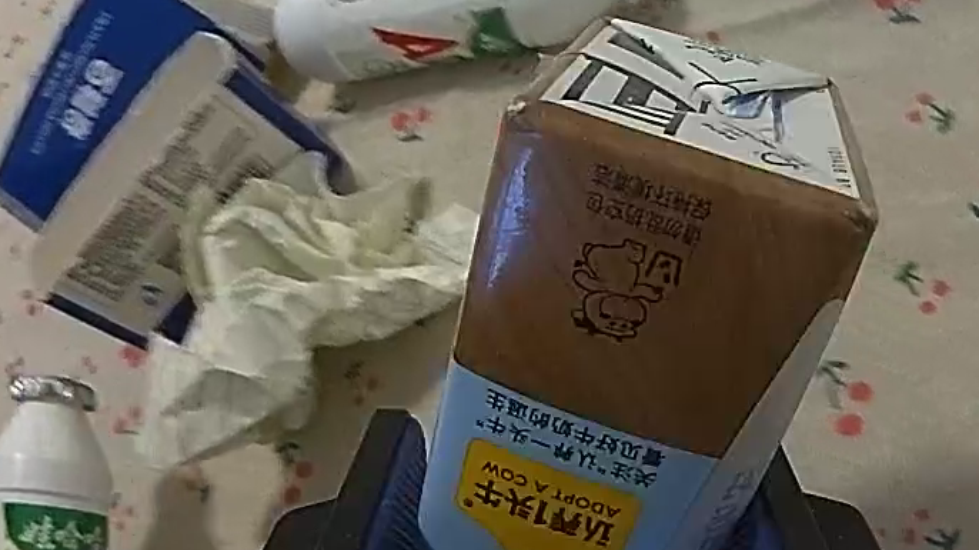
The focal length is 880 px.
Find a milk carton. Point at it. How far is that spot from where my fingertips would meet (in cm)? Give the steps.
Where the fingertips would meet: pixel (580, 453), depth: about 12.9 cm
Milk carton: pixel (634, 345), depth: about 8.0 cm
Forward = object depth - fingertip depth = 8.0 - 12.9 = -4.9 cm
Right of the fingertips: about 0.4 cm
Down from the fingertips: about -2.4 cm
Total distance = sqrt(forward^2 + right^2 + down^2) = sqrt((-4.9)^2 + 0.4^2 + (-2.4)^2) = 5.5 cm
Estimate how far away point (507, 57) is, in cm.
27.2
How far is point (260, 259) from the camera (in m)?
0.222
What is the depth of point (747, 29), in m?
0.248
